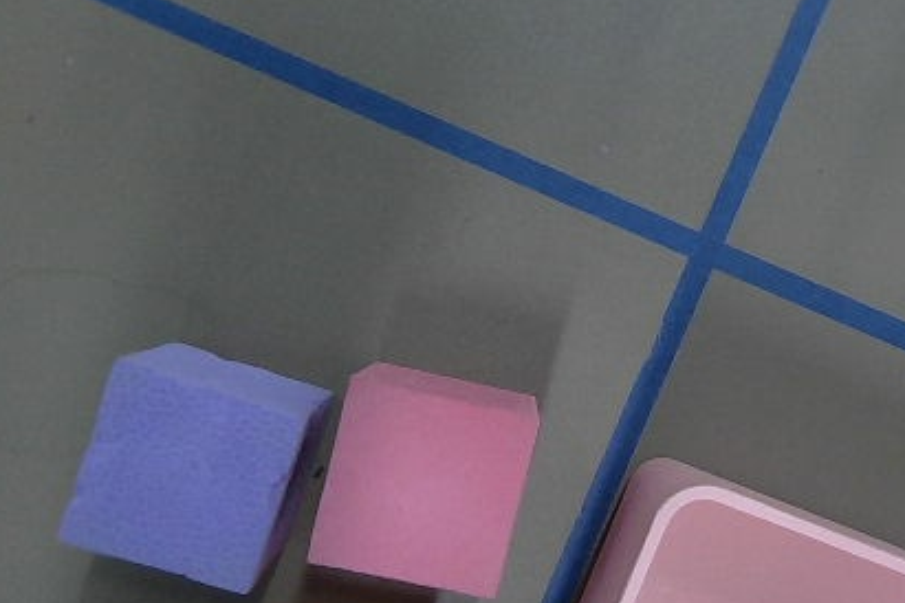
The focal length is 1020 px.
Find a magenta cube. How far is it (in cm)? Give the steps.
Position in the image: (426, 478)
Endpoints: (332, 459), (518, 501)
Apparent size = √((518 - 332)² + (501 - 459)²) = 191 px
Real size ≈ 5.9 cm
Depth = focal length · real size / apparent size = 1020 · 5.9 / 191 = 31.5 cm
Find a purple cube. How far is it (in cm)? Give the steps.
Position in the image: (192, 474)
Endpoints: (163, 569), (229, 361)
Apparent size = √((229 - 163)² + (569 - 361)²) = 218 px
Real size ≈ 7.2 cm
Depth = focal length · real size / apparent size = 1020 · 7.2 / 218 = 33.7 cm
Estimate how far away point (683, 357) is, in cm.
37.8
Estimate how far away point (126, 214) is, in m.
0.354
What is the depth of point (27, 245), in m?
0.352
